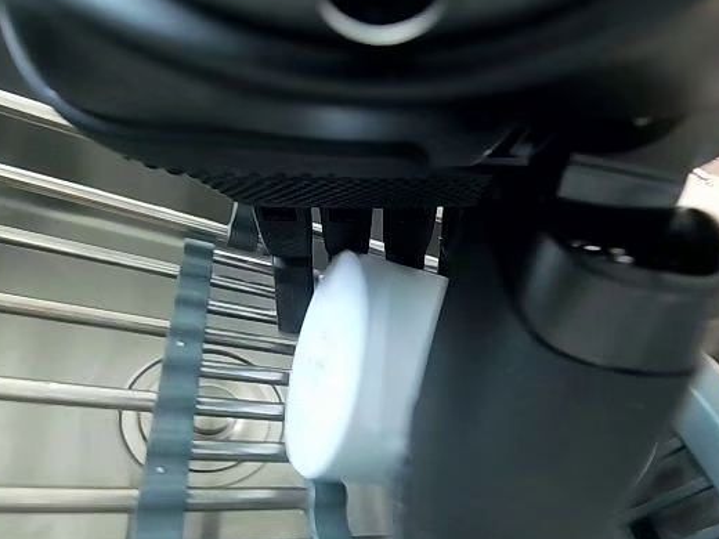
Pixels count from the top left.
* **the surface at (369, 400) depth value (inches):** 5
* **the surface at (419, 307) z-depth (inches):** 5
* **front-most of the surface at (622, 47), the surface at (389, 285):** surface at (622, 47)
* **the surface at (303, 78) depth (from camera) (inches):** 2
